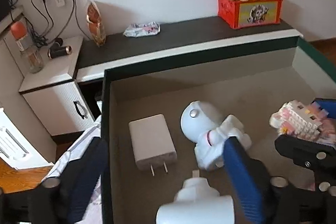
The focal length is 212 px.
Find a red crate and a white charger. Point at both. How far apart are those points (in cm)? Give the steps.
Red crate: at (250, 9), depth ≈ 98.2 cm
White charger: at (152, 142), depth ≈ 19.9 cm
Offset across the image ≈ 64.0 cm
Depth offset = 98.2 - 19.9 = 78.3 cm
Total distance = √(offset across the image² + depth offset²) = √(64.0² + 78.3²) = 101.1 cm
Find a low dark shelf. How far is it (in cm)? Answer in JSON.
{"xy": [188, 37], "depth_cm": 102.0}
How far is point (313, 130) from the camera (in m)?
0.13
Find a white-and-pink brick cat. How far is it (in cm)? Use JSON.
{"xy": [301, 123], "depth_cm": 13.5}
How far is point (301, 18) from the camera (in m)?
1.31
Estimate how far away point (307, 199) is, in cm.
6.3
